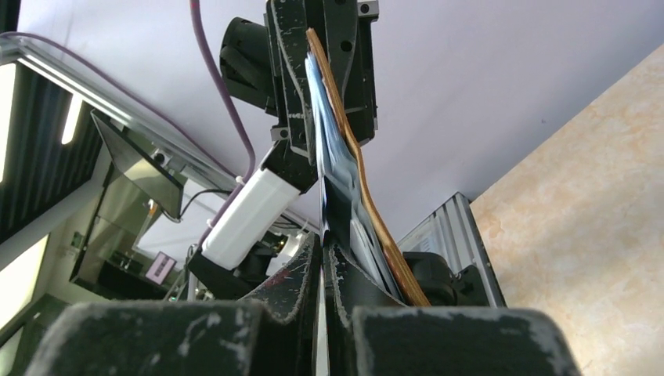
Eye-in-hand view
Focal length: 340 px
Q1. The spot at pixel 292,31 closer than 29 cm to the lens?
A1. yes

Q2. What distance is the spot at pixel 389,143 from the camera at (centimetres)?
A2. 71.1

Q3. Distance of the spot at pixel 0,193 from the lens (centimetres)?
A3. 299.3

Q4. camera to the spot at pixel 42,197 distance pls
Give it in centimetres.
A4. 362.1

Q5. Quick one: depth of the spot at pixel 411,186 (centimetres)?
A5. 76.1

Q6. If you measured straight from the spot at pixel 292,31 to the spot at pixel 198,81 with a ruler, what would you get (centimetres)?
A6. 53.6

